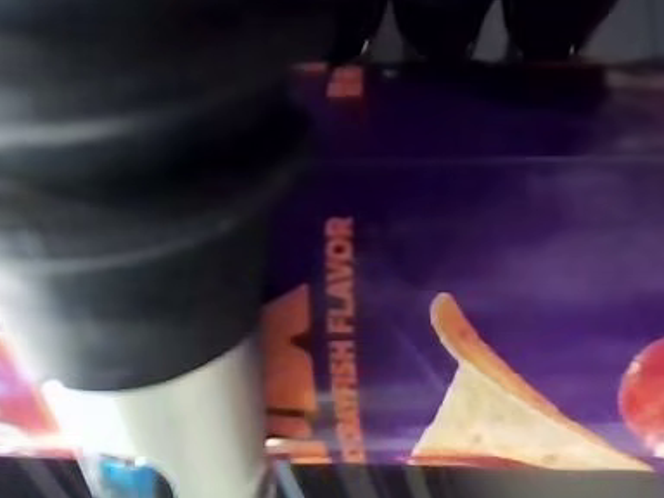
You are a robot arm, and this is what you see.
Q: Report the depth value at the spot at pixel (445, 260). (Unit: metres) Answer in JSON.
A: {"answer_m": 0.072}
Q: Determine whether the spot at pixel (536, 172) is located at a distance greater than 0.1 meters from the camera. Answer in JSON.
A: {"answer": false}
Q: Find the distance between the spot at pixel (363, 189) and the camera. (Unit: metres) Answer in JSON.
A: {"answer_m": 0.073}
